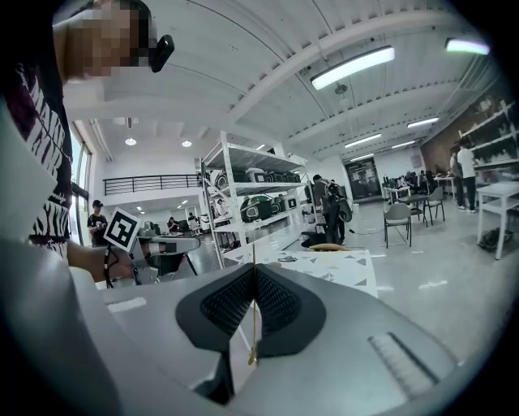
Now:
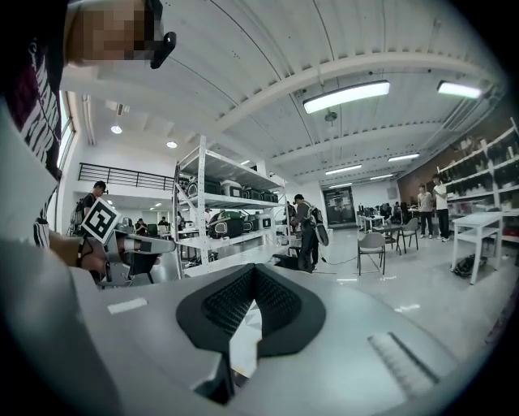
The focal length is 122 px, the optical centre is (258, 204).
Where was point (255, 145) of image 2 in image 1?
[269, 129]
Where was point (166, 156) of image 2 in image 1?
[183, 155]
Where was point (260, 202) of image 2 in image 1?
[284, 184]
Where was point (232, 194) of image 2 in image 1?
[257, 180]
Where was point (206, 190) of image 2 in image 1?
[235, 180]
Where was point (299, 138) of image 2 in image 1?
[312, 114]
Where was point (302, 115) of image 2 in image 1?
[311, 92]
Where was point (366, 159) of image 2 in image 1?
[384, 127]
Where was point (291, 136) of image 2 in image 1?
[304, 113]
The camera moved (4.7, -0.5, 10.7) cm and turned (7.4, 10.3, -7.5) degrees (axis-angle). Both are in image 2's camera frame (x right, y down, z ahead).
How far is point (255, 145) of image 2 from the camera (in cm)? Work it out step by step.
In image 1: (269, 129)
Lens distortion: too large to triangulate
Depth by eye ≈ 272.9 cm
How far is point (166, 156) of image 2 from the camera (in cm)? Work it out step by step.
In image 1: (183, 155)
Lens distortion: too large to triangulate
Depth by eye ≈ 551.6 cm
